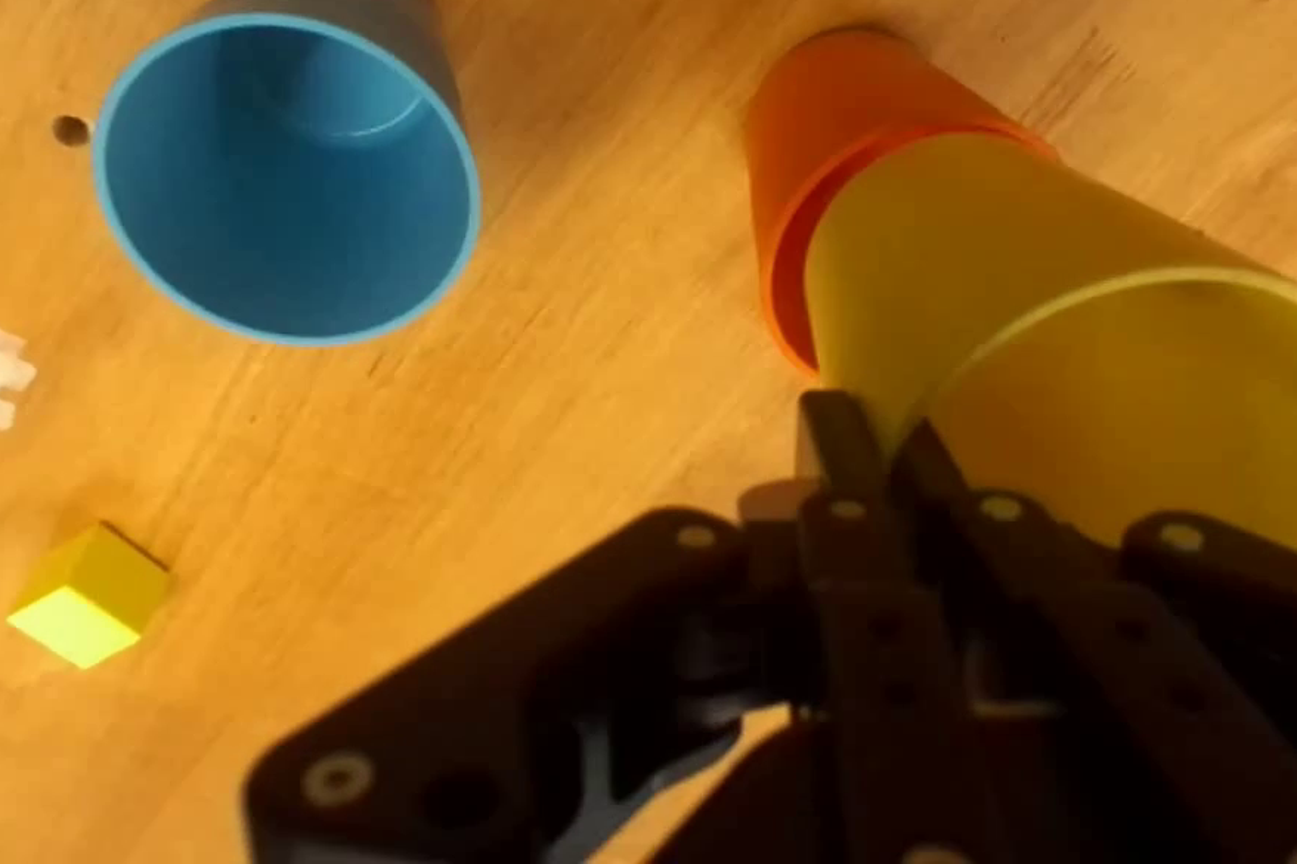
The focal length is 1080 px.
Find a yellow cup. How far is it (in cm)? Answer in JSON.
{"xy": [1136, 378], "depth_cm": 20.3}
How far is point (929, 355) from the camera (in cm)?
15.4
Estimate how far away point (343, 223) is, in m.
0.281
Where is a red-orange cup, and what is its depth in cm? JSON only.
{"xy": [854, 98], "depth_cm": 25.1}
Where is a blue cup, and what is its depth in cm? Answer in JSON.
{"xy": [282, 149], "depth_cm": 29.4}
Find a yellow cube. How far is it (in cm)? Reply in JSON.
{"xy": [99, 581], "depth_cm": 37.5}
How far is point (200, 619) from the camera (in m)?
0.420
